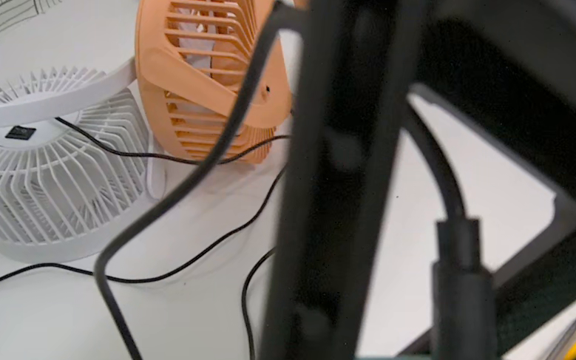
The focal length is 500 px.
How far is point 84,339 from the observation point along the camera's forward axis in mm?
332

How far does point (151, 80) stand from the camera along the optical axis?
351 millimetres

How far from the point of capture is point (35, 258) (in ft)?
1.250

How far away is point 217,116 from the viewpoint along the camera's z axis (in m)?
0.365

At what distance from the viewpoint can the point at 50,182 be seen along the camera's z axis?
0.357 metres

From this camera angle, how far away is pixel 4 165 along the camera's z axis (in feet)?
1.173

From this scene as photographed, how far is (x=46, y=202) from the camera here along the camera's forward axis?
1.185 ft
